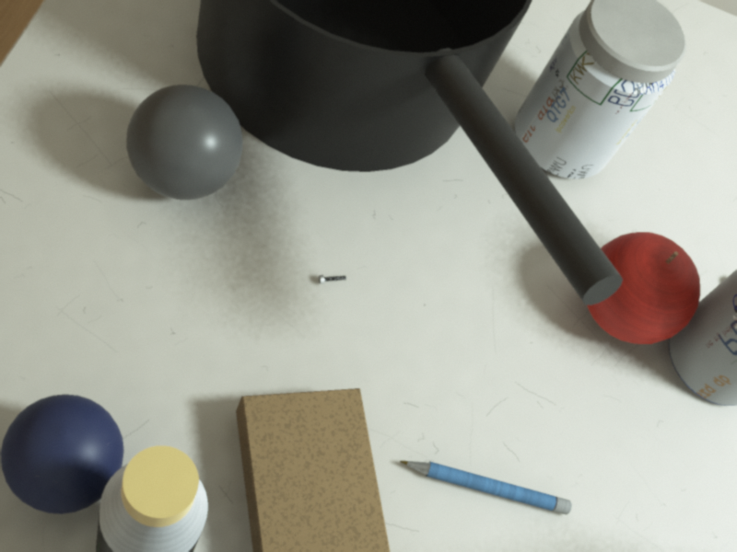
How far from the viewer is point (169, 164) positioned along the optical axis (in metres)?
0.555

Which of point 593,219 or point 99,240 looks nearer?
point 99,240

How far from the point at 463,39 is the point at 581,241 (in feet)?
0.927

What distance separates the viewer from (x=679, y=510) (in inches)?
23.10

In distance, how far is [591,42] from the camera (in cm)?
60.1

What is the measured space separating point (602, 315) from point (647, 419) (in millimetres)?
70

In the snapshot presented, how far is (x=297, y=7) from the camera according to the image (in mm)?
701

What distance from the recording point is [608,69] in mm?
602

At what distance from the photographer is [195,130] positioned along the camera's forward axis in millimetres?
553

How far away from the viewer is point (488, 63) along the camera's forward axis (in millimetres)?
603

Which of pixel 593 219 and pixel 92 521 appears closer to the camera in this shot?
pixel 92 521

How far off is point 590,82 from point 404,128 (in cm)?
11.6

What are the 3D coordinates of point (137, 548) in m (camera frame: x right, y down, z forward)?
(-0.096, 0.113, 0.416)

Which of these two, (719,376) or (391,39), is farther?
(391,39)

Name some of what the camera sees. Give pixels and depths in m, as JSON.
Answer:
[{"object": "jar", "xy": [600, 85], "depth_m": 0.609}, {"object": "pen", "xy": [492, 486], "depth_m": 0.555}]

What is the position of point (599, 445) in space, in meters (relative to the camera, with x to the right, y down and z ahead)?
(0.137, 0.101, 0.594)

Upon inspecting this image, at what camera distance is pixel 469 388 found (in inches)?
23.26

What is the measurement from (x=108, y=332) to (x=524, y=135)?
30.8 centimetres
